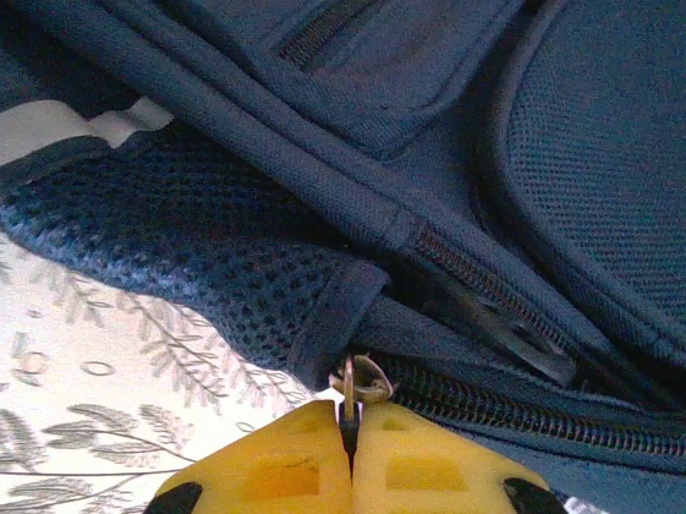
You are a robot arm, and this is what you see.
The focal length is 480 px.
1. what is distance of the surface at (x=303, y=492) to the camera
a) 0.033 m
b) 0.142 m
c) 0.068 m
c)
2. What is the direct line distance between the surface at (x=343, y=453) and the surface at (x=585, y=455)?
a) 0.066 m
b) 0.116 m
a)
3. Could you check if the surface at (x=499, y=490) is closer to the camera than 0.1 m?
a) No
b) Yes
b)
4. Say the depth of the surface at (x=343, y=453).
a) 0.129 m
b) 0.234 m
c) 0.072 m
c)
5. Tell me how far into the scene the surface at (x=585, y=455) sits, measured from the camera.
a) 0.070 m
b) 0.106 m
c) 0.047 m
b)
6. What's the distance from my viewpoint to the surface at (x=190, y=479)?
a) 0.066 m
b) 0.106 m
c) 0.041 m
a)
